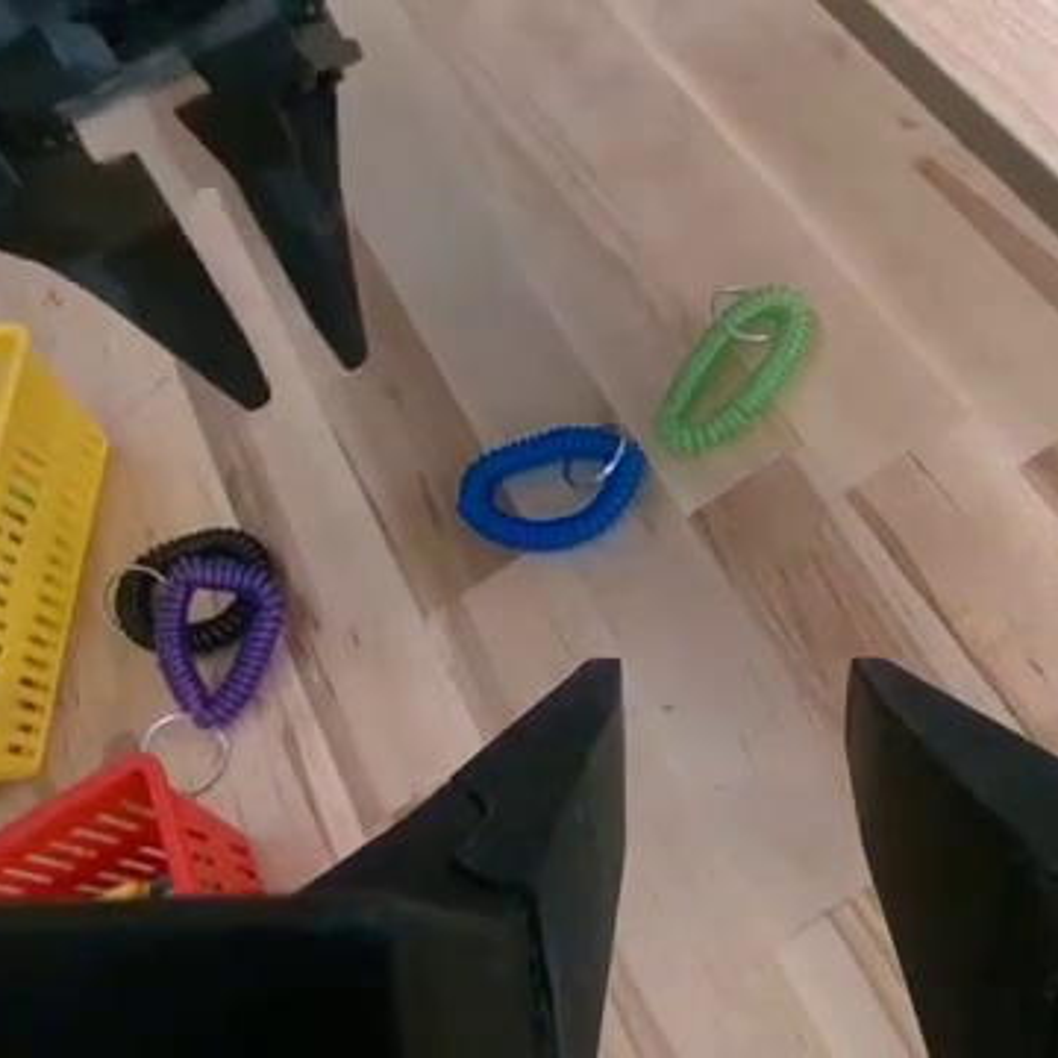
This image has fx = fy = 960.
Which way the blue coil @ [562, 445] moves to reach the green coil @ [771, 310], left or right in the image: right.
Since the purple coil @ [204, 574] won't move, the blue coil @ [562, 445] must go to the left in the image to meet it.
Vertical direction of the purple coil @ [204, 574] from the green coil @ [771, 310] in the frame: down
